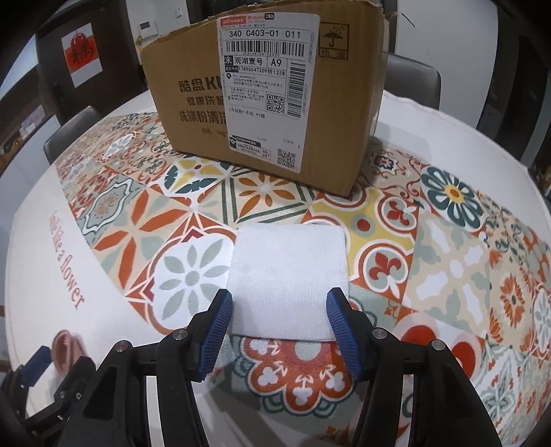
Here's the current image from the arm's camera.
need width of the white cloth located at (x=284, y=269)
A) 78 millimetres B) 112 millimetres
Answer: A
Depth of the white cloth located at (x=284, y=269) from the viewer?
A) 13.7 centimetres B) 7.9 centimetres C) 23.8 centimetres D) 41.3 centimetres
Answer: A
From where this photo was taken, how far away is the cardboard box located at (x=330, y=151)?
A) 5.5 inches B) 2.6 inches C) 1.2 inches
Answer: A
